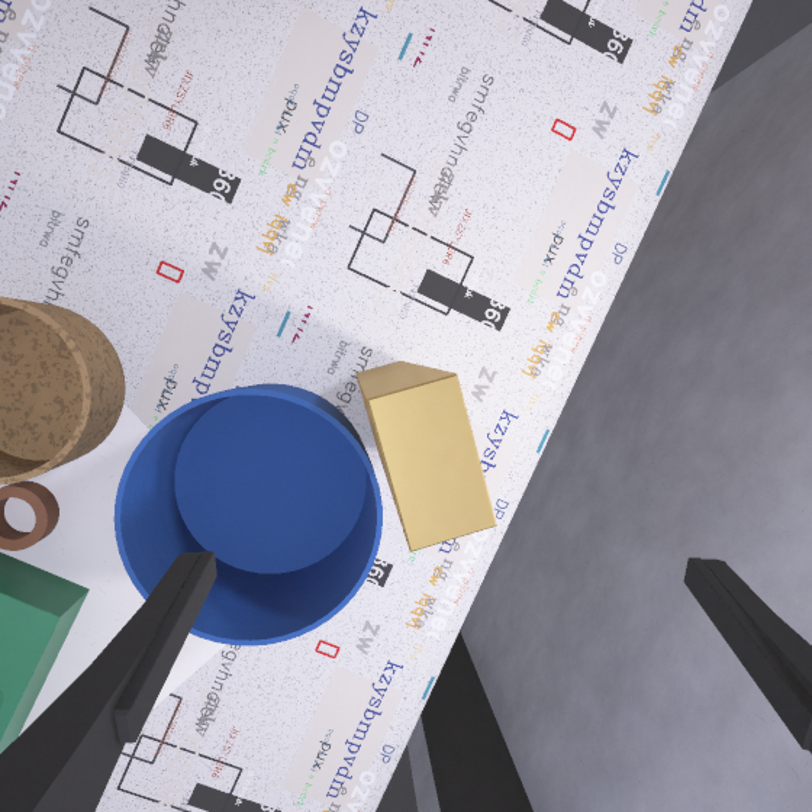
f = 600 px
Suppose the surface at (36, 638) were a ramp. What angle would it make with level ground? Roughly 0°
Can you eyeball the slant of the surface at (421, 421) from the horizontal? Roughly 0°
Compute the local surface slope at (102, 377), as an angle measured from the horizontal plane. Roughly 90°
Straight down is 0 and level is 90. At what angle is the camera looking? Roughly 8°
